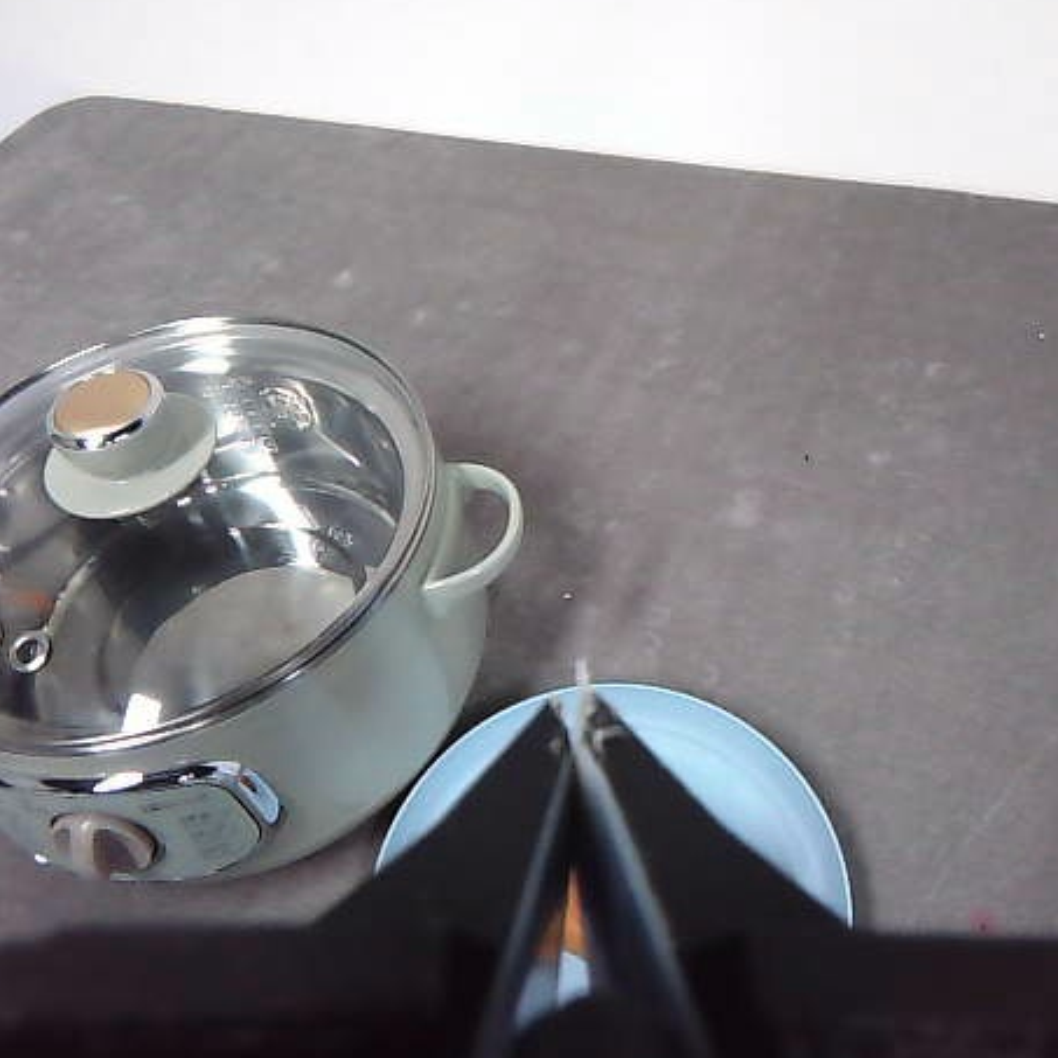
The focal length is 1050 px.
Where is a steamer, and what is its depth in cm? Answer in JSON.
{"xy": [281, 739], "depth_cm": 40.2}
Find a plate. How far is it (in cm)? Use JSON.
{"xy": [746, 783], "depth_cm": 47.8}
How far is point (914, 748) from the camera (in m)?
0.491
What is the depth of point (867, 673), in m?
0.519
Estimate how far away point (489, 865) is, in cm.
8.8
